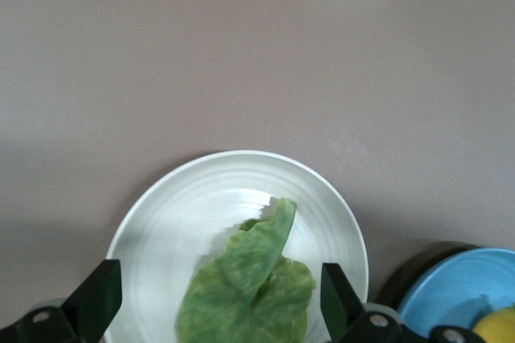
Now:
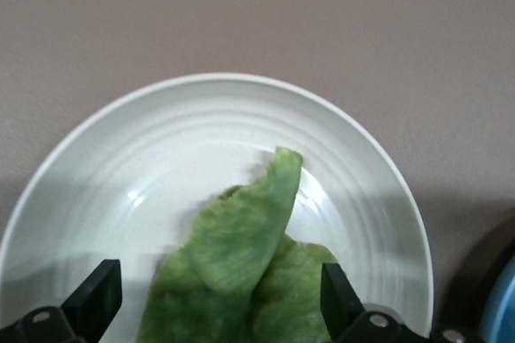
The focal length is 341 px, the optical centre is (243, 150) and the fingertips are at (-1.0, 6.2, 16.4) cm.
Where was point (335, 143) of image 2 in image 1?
[318, 197]
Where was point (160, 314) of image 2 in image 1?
[195, 299]
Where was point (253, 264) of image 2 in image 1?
[261, 272]
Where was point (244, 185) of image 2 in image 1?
[257, 220]
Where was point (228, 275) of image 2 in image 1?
[245, 278]
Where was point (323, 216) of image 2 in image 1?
[305, 242]
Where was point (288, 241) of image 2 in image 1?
[281, 258]
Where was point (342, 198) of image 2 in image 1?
[318, 231]
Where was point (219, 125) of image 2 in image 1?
[245, 178]
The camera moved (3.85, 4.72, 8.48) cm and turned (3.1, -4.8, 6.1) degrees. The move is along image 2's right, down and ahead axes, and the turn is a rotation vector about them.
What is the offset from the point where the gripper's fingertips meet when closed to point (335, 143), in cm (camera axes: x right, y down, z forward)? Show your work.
Match in image 1: (318, 197)
Lens distortion: small
Without the rotation = (318, 197) rotated by (-3.1, 4.8, -6.1) degrees = (355, 207)
Parallax in y = 207 - 143 = 64 px
Pixels from centre = 207 - 150 = 57 px
Depth = (focal length * move down - pixels from centre * move ahead) / parallax = (341 * 4.72 - 57 * 8.48) / 64 = (1609.52 - 483.36) / 64 = 1126.16 / 64 = 17.6 cm
Right of the camera = (x - centre x) * depth / focal length = (335 - 243) * 17.6 / 341 = 4.7 cm
Down from the camera = (y - centre y) * depth / focal length = (143 - 150) * 17.6 / 341 = -0.4 cm
Offset = (right, down, depth) - fingertips = (4.7, -0.4, 17.6) - (-1.0, 6.2, 16.4) = (5.7, -6.6, 1.2) cm
Between the fingers? no
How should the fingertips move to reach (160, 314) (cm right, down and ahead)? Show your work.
Match in image 1: (195, 299)
Lens distortion: small
Without the rotation = (195, 299) rotated by (-3.1, 4.8, -6.1) degrees = (240, 323)
Parallax in x = 240 - 160 = 80 px
Pixels from centre = 240 - 243 = -3 px
Depth = (focal length * move right - pixels from centre * move ahead) / parallax = (341 * 3.85 - (-3) * 8.48) / 80 = (1312.85 - (-25.44)) / 80 = 1338.29 / 80 = 16.7 cm
Right of the camera = (x - centre x) * depth / focal length = (160 - 243) * 16.7 / 341 = -4.1 cm
Down from the camera = (y - centre y) * depth / focal length = (314 - 150) * 16.7 / 341 = 8.0 cm
Offset = (right, down, depth) - fingertips = (-4.1, 8.0, 16.7) - (-1.0, 6.2, 16.4) = (-3.1, 1.8, 0.3) cm
Between the fingers? no
